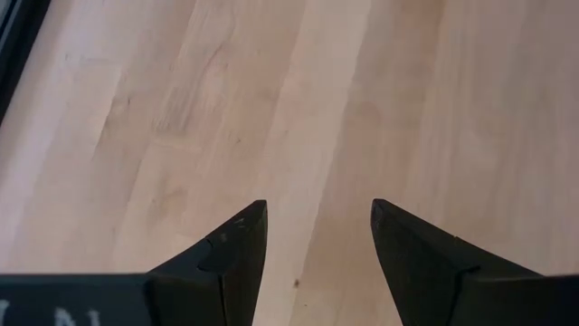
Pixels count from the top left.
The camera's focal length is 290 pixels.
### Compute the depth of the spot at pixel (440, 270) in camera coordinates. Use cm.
6.4 cm, roughly.

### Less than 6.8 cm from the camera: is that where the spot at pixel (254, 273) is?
No.

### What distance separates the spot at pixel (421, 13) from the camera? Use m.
0.191 m, roughly.

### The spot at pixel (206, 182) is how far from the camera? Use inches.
8.0 in or so.

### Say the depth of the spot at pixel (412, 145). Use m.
It's roughly 0.177 m from the lens.

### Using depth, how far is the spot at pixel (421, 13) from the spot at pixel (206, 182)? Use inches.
Best guess: 7.2 in.

